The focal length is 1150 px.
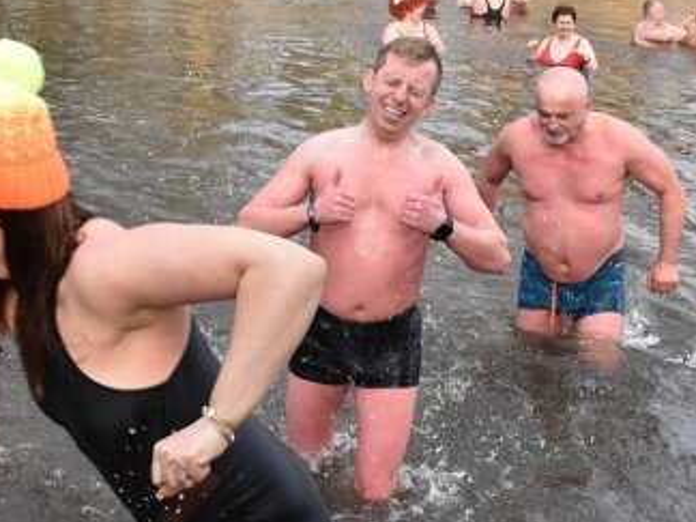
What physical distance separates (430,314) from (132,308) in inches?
179

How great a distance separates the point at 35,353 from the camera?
240 cm

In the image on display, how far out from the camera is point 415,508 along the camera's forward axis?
4634 mm

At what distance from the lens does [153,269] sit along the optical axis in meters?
2.26

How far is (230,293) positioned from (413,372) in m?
2.26

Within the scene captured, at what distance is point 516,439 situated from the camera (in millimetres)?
5308

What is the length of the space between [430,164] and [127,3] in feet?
43.4

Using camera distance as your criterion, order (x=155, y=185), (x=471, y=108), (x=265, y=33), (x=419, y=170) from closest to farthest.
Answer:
(x=419, y=170), (x=155, y=185), (x=471, y=108), (x=265, y=33)

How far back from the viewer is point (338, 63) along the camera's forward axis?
1346cm

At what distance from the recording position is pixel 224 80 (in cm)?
1220

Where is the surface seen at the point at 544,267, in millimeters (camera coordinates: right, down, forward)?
(1053, 37, 6154)

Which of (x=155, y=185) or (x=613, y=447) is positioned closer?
(x=613, y=447)

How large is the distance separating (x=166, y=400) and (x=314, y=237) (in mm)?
2083

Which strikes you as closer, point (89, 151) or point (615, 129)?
point (615, 129)

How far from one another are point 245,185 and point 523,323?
3.04m

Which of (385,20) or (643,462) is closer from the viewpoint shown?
(643,462)

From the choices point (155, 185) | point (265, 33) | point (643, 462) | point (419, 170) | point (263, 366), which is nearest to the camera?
point (263, 366)

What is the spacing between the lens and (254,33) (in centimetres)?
1507

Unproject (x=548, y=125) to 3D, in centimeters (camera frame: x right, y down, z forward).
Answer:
(98, -66, 565)

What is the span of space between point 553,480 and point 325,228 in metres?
1.56

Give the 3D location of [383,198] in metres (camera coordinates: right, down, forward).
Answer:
(0.13, -0.23, 4.36)

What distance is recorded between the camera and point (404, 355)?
14.6 ft

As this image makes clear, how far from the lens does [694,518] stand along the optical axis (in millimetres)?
4680
